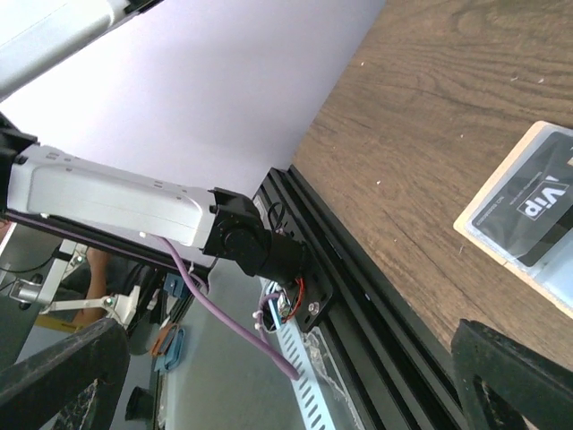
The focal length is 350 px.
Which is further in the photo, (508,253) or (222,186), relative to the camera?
(222,186)

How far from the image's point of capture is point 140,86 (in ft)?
2.02

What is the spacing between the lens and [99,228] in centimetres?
70.9

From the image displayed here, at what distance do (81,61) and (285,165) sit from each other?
41.0cm

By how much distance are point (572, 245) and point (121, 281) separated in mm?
1419

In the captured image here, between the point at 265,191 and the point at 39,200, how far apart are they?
1.456 ft

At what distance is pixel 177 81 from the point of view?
24.63 inches

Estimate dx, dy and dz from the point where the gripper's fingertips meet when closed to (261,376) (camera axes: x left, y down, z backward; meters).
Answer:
(0.032, 0.182, -0.370)

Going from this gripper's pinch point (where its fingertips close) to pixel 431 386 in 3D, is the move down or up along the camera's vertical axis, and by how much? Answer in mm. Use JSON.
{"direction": "down", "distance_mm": 98}

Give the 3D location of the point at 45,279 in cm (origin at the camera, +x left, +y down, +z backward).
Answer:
(55.9, 15.0, -80.7)

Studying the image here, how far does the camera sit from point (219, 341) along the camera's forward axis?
24.35 inches

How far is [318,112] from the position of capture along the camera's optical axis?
0.65 metres

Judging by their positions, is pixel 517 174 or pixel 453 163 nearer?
pixel 517 174

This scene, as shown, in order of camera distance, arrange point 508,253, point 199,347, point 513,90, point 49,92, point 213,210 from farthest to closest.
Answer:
point 199,347 → point 49,92 → point 213,210 → point 513,90 → point 508,253

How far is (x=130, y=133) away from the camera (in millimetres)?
646

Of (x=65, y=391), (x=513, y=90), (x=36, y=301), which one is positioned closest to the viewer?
(x=65, y=391)

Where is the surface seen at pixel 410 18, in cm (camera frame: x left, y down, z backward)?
(-18.2, -28.4, -50.0)

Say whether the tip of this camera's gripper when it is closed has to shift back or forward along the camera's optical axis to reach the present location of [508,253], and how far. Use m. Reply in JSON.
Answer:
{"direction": "forward", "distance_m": 0.148}

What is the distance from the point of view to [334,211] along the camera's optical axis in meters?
0.47

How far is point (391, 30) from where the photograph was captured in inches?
21.04

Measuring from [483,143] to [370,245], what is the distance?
15.0cm

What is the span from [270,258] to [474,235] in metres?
0.24

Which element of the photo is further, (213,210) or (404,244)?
(213,210)

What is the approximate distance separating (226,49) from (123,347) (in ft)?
2.06

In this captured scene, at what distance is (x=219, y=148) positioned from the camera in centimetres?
70.0

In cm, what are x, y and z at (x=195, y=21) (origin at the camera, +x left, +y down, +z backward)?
(15.2, -33.0, -59.0)

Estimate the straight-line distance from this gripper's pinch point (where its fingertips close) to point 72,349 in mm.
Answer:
52
